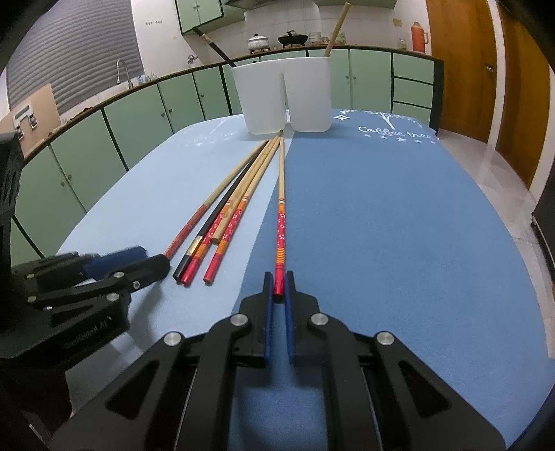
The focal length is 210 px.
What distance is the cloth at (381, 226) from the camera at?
15.2 centimeters
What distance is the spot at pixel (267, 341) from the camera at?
6.8 centimeters
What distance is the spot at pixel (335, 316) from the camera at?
10.9 centimeters
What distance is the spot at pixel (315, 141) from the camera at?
28.2 centimeters
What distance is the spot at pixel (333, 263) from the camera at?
13.5 centimeters
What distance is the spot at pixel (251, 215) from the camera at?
18.2 centimeters
